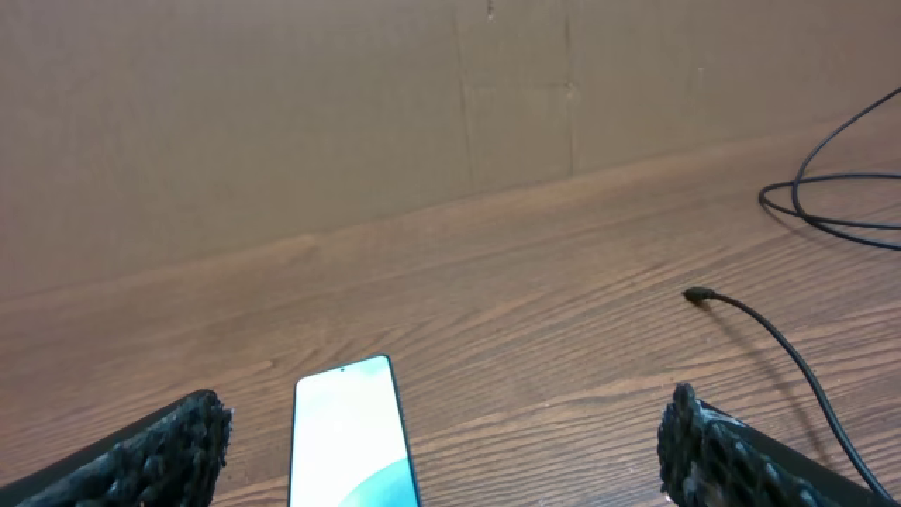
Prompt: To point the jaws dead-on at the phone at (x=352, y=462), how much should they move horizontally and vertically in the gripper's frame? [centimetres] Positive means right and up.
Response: (-6.1, -16.7)

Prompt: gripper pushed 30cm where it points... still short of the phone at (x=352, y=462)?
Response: no

